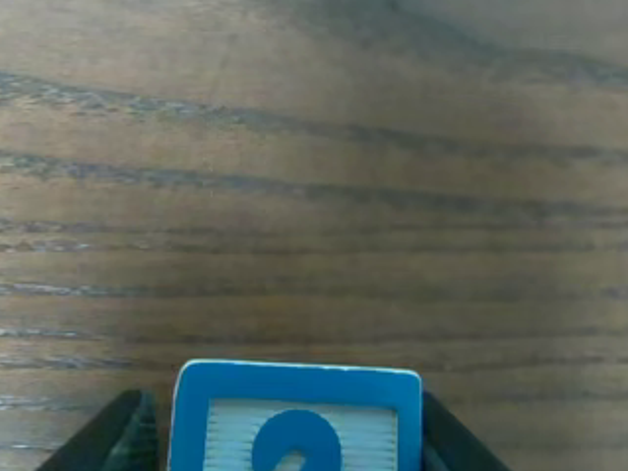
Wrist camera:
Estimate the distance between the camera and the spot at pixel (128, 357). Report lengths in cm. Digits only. 10.6
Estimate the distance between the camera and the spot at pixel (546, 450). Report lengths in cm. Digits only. 10.9
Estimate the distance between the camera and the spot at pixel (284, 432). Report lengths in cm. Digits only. 7.5
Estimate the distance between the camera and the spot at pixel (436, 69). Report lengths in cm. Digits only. 12.2
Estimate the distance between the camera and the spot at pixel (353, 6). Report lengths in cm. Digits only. 12.4
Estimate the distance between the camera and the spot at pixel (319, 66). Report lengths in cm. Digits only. 12.0
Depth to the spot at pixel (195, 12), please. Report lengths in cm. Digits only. 12.1
